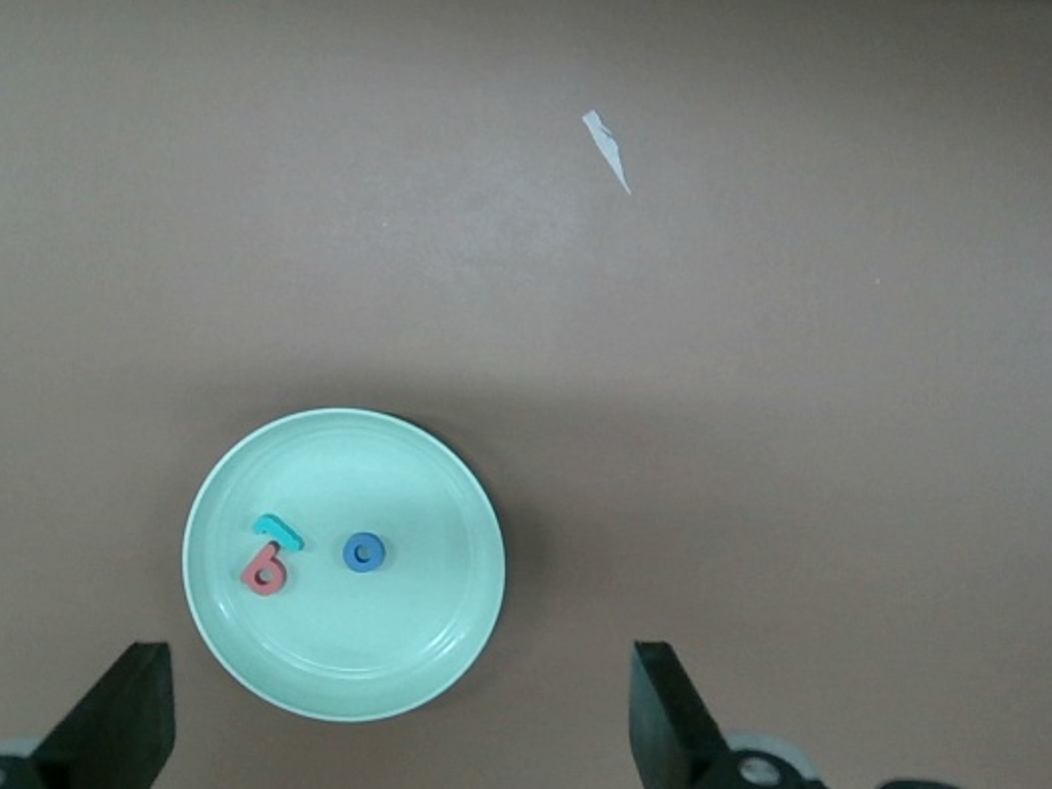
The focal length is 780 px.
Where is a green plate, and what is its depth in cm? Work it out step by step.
Location: (347, 645)
Endpoints: (230, 452), (457, 678)
Span in pixels = sqrt((457 - 230)^2 + (678 - 452)^2) = 320 px
Actual span ≈ 19.9 cm
Depth = focal length * actual span / span in pixels = 780 * 19.9 / 320 = 48.5 cm
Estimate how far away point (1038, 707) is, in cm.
49.6
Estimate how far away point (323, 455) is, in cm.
49.0
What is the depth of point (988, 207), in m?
0.471
